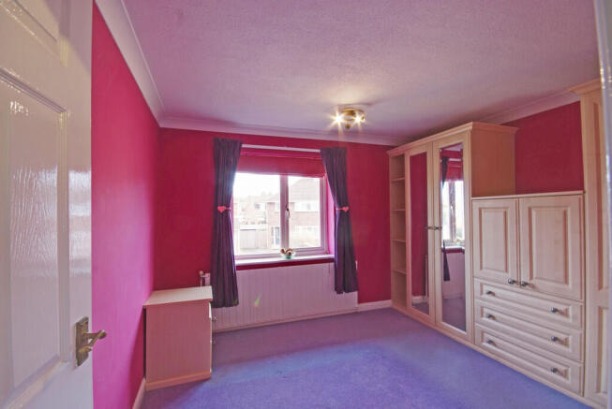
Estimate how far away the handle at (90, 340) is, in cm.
71.0
